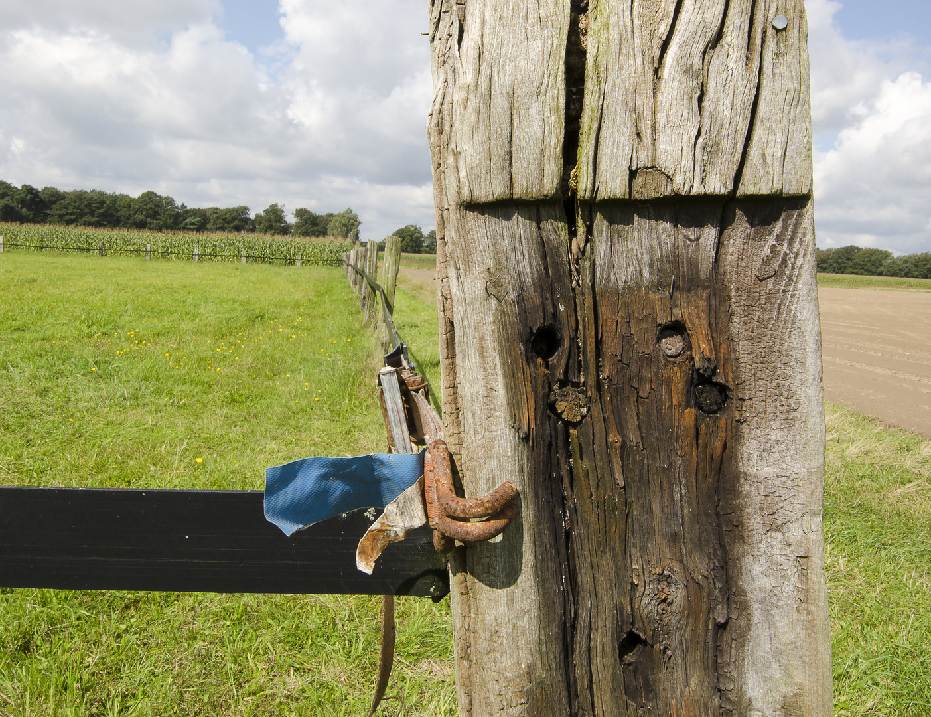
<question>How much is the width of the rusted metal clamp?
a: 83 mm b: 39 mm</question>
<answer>b</answer>
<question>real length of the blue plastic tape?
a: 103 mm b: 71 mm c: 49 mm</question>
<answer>b</answer>
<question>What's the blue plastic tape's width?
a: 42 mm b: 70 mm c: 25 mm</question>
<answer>c</answer>
